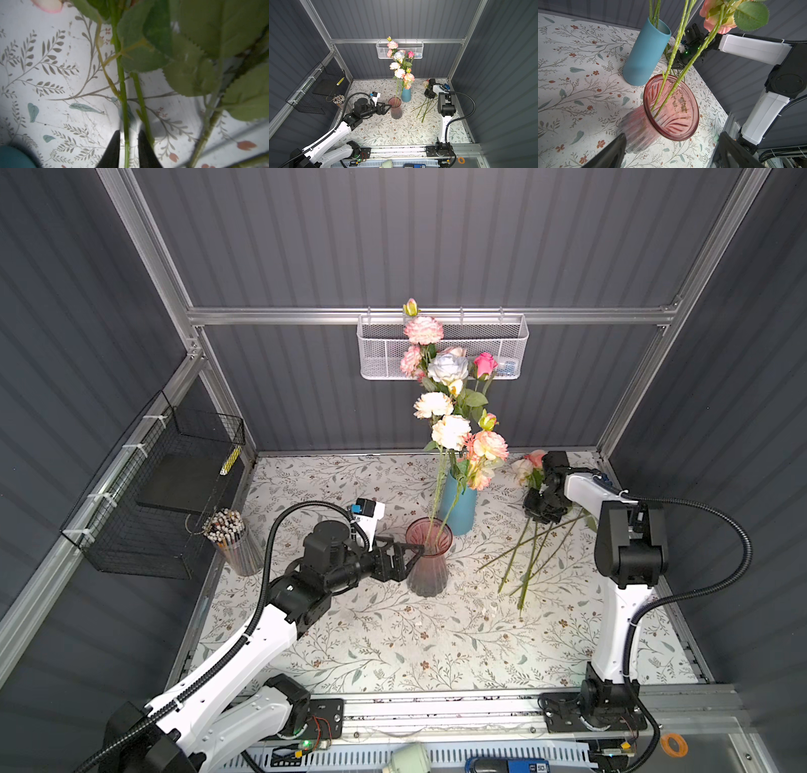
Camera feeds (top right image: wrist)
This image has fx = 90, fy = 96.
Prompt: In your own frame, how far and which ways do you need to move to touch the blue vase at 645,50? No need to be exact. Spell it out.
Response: Left: three inches / up: two inches / forward: eight inches

